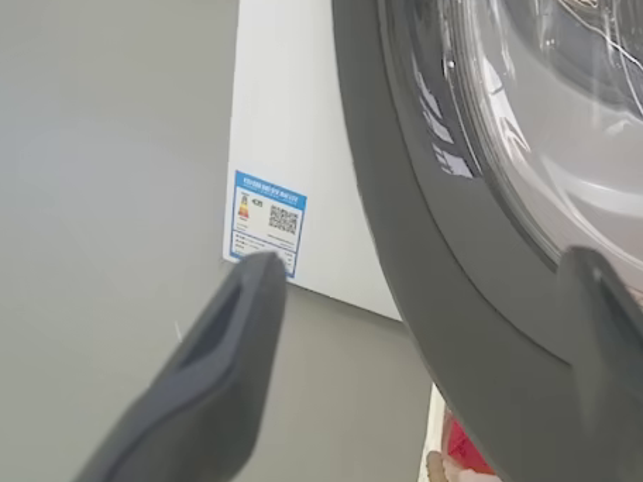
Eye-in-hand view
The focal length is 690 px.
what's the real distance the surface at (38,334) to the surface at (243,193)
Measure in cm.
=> 20.2 centimeters
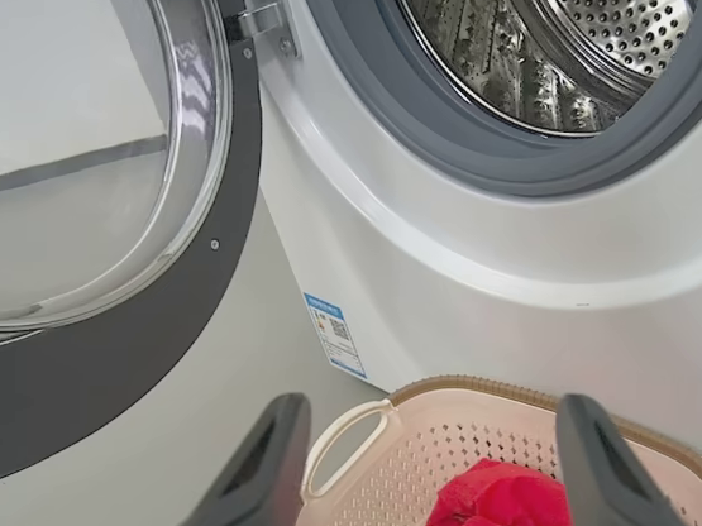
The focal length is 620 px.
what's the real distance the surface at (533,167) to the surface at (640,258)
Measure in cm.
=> 8.7 centimeters
